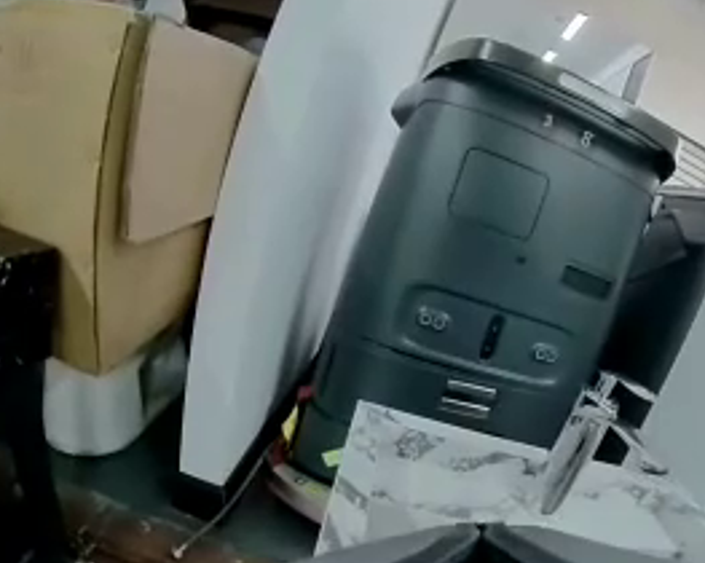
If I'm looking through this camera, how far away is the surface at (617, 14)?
3717 millimeters, roughly.
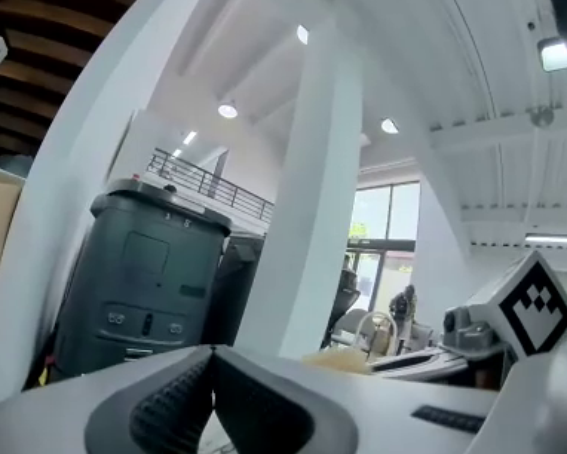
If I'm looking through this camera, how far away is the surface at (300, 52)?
4119 millimeters, roughly.
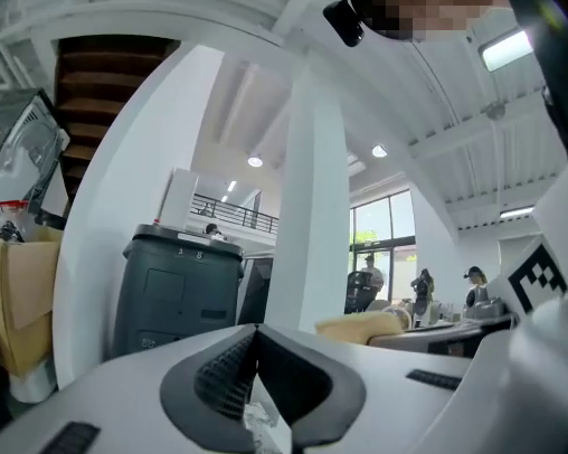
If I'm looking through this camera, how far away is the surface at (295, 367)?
66 millimeters, roughly.
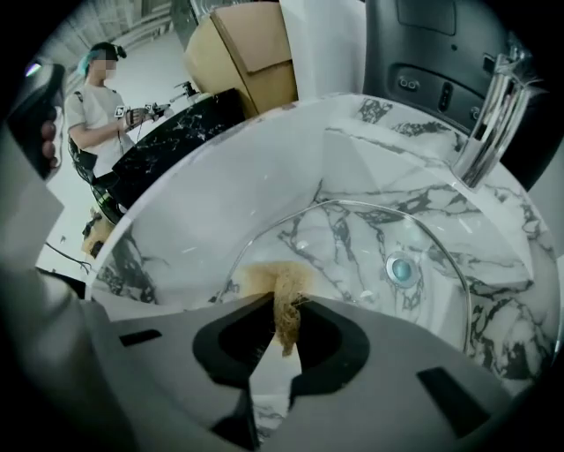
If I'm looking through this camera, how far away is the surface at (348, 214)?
231 millimeters, roughly.
